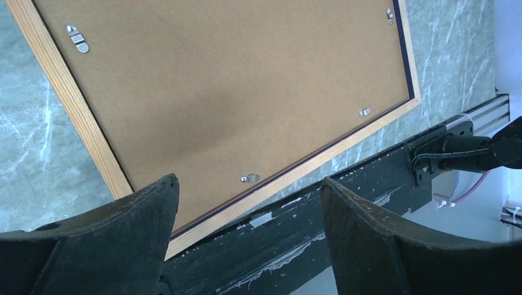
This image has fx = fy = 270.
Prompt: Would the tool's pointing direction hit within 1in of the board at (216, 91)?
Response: no

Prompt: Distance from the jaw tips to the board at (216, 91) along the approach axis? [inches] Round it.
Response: Close to 5in.

